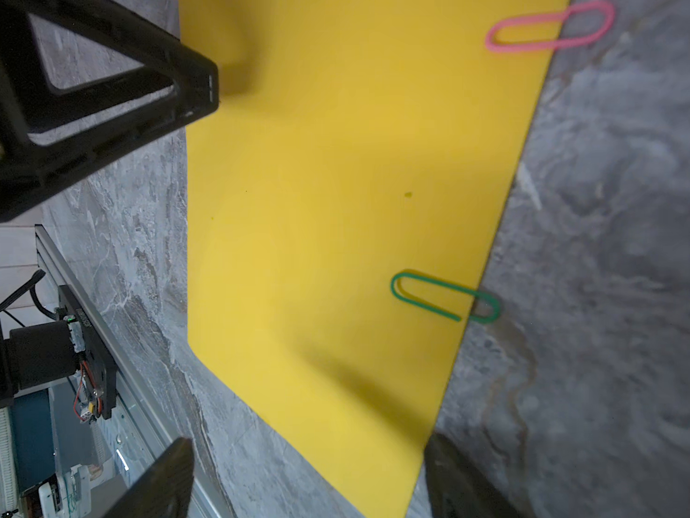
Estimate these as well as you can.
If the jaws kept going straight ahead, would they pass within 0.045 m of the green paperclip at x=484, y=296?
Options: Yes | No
No
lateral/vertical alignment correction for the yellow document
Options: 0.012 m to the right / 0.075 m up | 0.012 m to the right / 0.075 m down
0.012 m to the right / 0.075 m up
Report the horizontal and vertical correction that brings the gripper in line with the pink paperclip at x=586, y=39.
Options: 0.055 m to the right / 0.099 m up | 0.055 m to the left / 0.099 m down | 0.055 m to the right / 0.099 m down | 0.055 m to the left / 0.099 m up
0.055 m to the right / 0.099 m up
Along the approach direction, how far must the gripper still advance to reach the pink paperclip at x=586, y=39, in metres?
0.014 m.
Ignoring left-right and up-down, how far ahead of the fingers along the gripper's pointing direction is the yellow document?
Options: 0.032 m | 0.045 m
0.045 m
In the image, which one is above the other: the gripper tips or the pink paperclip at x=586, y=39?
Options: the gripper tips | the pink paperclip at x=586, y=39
the pink paperclip at x=586, y=39
